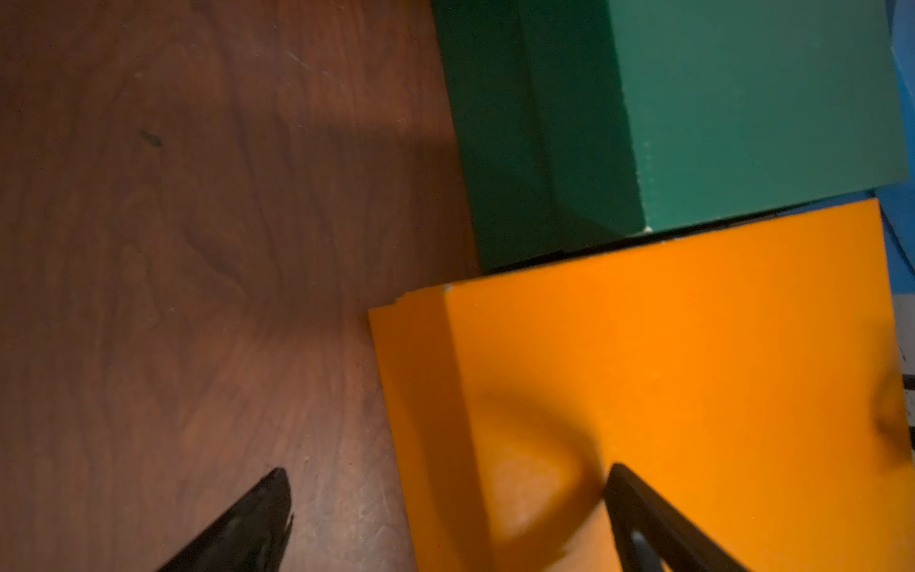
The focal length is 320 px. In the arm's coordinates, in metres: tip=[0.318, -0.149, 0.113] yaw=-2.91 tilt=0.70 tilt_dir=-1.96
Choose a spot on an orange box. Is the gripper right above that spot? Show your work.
Orange box: pixel (693, 346)
Where the gripper would land: (453, 470)
Offset right in the picture ≈ 0.086 m
Offset up in the picture ≈ 0.031 m
Picture right, in the arm's axes = (cos(yaw), sin(yaw)) = (cos(-2.91), sin(-2.91)) = (-0.973, -0.230)
Picture up, in the arm's axes = (-sin(yaw), cos(yaw)) = (0.230, -0.973)
Move = offset right * picture right + offset up * picture up = 0.086 * (-0.973, -0.230) + 0.031 * (0.230, -0.973) = (-0.077, -0.050) m
Goal = tip + move = (0.318, -0.149) + (-0.077, -0.050) = (0.241, -0.199) m
Distance to move = sqrt((-0.077)^2 + (-0.050)^2) = 0.092 m
Lined up (within 0.02 m)? 0.092 >= 0.02, so no
